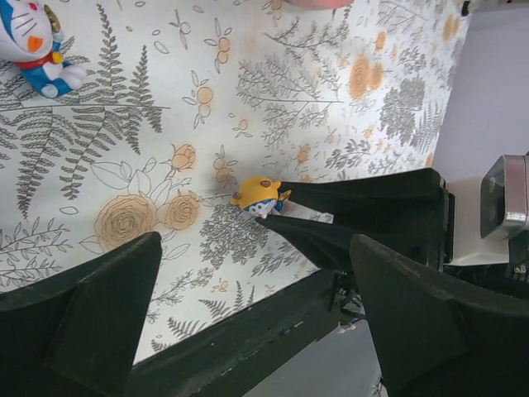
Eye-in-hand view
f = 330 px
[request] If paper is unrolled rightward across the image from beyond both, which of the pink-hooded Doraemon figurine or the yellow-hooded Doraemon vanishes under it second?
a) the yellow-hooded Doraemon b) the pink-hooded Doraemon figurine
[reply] a
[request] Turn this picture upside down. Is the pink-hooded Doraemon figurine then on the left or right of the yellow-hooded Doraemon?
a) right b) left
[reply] a
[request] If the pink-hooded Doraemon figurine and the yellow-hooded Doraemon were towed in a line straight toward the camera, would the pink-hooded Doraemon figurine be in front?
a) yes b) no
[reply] a
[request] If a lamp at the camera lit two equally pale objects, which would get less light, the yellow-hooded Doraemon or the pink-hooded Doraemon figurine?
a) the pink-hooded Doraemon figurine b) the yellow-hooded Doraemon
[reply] b
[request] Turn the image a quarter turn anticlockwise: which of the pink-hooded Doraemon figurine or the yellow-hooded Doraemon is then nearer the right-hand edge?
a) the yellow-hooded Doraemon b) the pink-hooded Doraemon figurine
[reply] a
